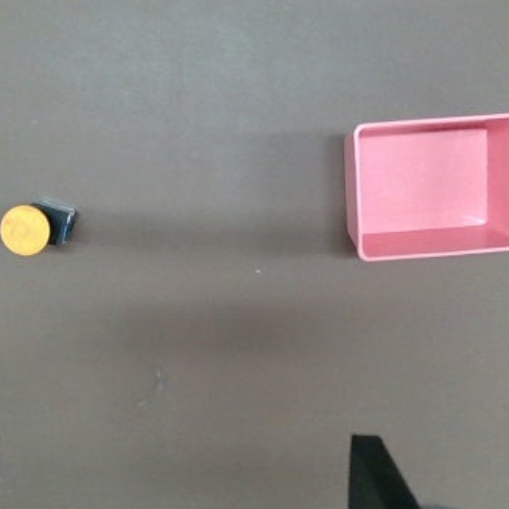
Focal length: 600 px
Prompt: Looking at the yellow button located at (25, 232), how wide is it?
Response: ~39 millimeters

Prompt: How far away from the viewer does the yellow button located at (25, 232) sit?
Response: ~458 millimeters

